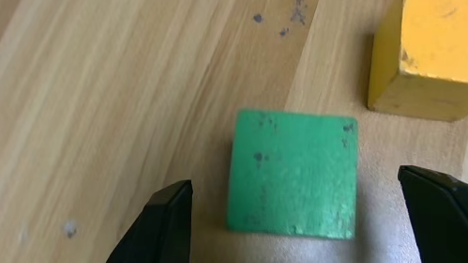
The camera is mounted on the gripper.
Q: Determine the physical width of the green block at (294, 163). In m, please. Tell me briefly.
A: About 0.040 m across.
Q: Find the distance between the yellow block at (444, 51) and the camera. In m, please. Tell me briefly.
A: 0.130 m or so.
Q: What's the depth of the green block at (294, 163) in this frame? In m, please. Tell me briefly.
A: That's 0.121 m.
